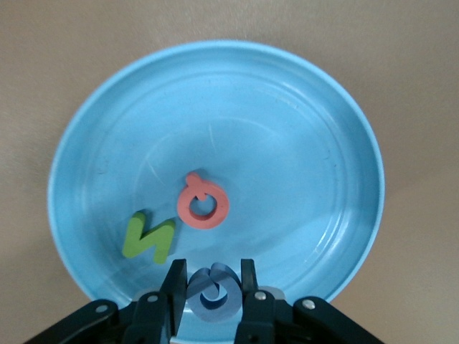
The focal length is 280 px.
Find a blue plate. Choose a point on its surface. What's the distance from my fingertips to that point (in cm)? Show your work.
Where the fingertips would meet: at (212, 274), depth ≈ 16.4 cm
Blue plate: at (214, 99), depth ≈ 16.2 cm
Ahead = object depth - fingertip depth = 16.2 - 16.4 = -0.2 cm
Right of the fingertips ≈ 0.1 cm
Down from the fingertips ≈ -10.3 cm
Straight-line distance = √(ahead² + right² + down²) = √((-0.2)² + 0.1² + (-10.3)²) = 10.3 cm
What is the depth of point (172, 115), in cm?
16.3
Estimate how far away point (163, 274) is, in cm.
19.8
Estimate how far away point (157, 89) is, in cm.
15.4
